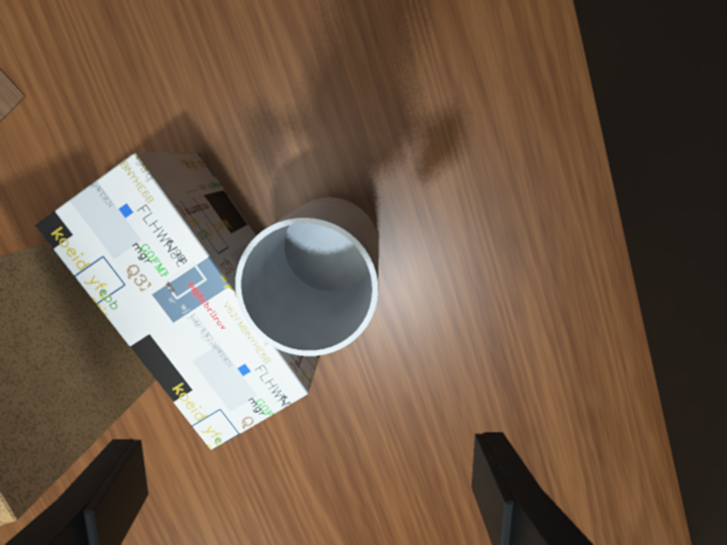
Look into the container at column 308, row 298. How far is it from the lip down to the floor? About 11.6 cm
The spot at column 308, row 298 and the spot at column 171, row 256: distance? About 10.3 cm
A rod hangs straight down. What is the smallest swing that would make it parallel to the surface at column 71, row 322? About 0°
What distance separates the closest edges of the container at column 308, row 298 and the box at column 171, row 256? About 0.5 cm
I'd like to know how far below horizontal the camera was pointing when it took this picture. About 76°
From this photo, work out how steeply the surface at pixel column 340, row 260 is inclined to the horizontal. About 0°
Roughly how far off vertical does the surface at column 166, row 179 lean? About 0°
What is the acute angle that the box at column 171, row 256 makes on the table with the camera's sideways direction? About 57°
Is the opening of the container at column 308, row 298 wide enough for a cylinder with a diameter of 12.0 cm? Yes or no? No
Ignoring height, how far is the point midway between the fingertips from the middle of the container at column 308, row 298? About 2.4 cm
